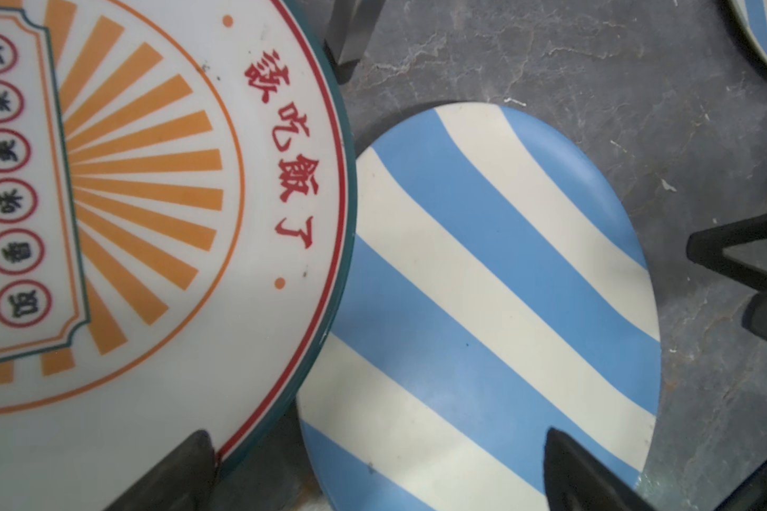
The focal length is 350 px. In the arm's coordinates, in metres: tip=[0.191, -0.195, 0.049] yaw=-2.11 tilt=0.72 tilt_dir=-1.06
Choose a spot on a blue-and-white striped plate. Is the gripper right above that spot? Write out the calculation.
Blue-and-white striped plate: pixel (494, 334)
Going straight down, the gripper lands at: (330, 404)
Gap right in the picture ≈ 0.079 m
Gap up in the picture ≈ 0.022 m
Picture right, in the arm's axes = (cos(yaw), sin(yaw)) = (cos(-2.11), sin(-2.11)) = (-0.513, -0.858)
Picture up, in the arm's axes = (-sin(yaw), cos(yaw)) = (0.858, -0.513)
Move = gap right × picture right + gap up × picture up = 0.079 × (-0.513, -0.858) + 0.022 × (0.858, -0.513) = (-0.022, -0.079) m
New position = tip + move = (0.191, -0.195) + (-0.022, -0.079) = (0.169, -0.274) m
Length of the move = √((-0.022)² + (-0.079)²) = 0.082 m
Lined up (within 0.02 m)? 0.082 ≥ 0.02, so no
